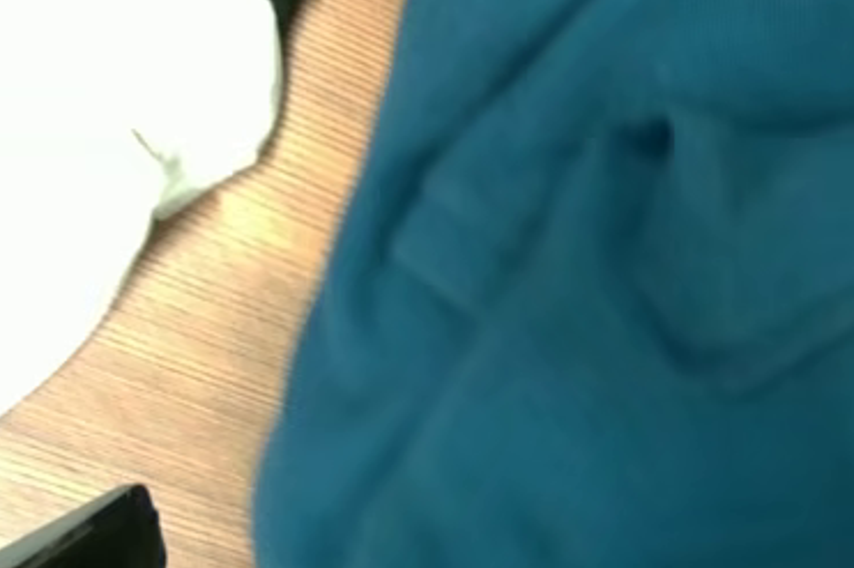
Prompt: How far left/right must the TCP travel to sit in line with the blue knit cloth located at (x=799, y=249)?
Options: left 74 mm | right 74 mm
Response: right 74 mm

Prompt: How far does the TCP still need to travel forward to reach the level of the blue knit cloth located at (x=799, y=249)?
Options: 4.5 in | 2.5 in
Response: 4.5 in

